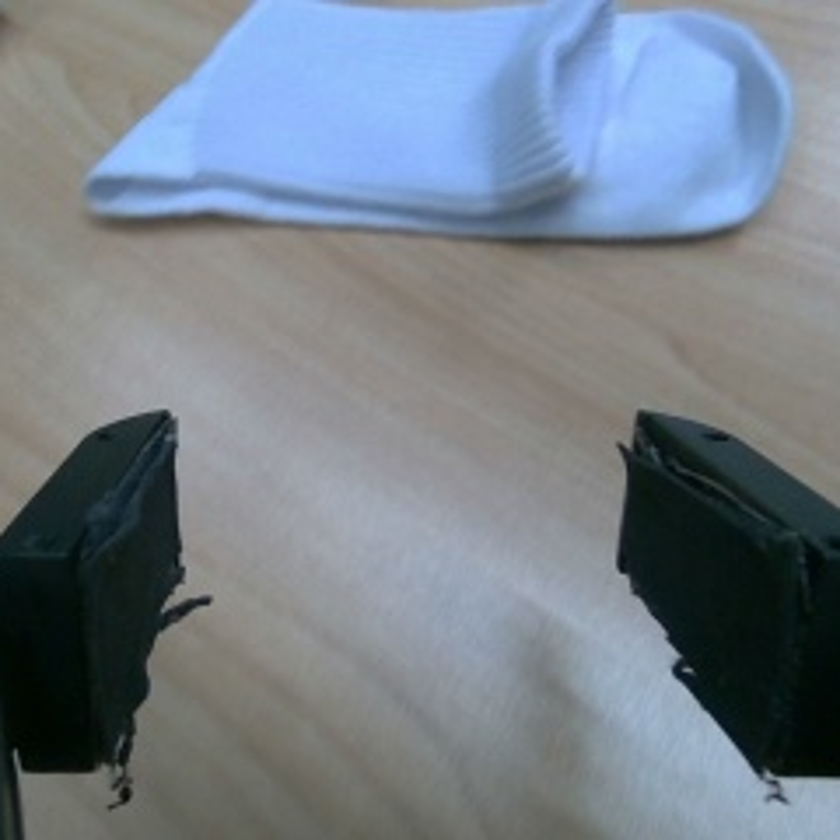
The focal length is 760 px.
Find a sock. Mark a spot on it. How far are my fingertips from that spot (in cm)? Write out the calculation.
Where the fingertips would meet: at (394, 463), depth ≈ 11.2 cm
Sock: at (554, 120), depth ≈ 18.1 cm
Forward = object depth − fingertip depth = 18.1 − 11.2 = 6.9 cm
Right of the fingertips ≈ 4.4 cm
Down from the fingertips ≈ -7.8 cm
Total distance = √(forward² + right² + down²) = √(6.9² + 4.4² + (-7.8)²) = 11.3 cm
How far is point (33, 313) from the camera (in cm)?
19.7
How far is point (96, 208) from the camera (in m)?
0.209
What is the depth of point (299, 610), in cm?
15.5
